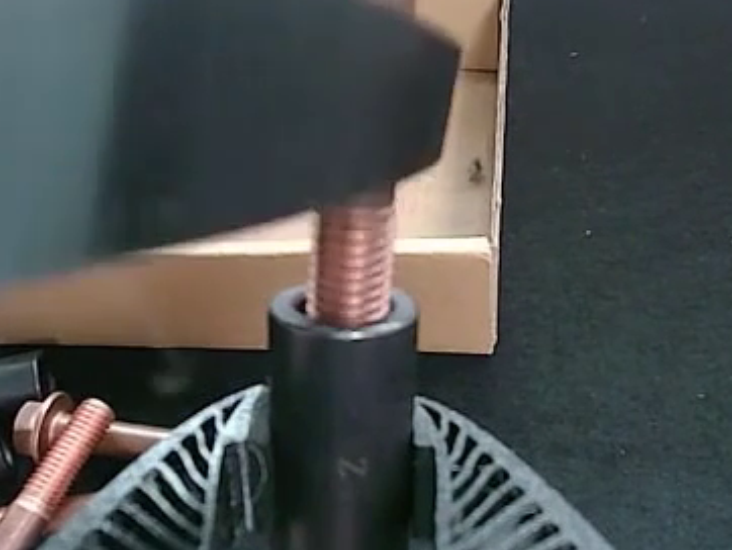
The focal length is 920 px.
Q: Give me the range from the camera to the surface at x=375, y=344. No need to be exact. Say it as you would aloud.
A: eleven centimetres
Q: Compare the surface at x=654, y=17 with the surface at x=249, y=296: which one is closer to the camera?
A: the surface at x=249, y=296
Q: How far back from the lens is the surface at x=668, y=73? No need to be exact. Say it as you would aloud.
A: thirty-six centimetres
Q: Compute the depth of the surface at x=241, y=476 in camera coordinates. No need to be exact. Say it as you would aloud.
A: twelve centimetres
